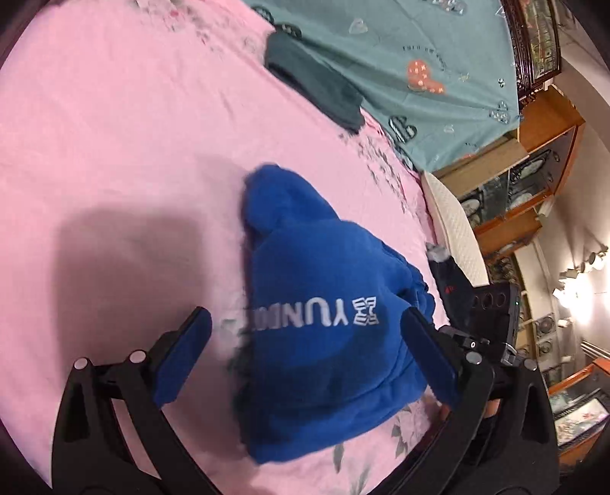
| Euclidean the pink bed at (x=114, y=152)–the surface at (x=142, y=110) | 5 centimeters. |
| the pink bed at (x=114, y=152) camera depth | 10 centimeters. |
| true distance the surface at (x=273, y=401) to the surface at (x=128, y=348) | 7 centimeters. |
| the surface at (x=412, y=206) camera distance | 75 centimeters. |
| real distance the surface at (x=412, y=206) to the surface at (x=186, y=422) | 83 centimeters. |
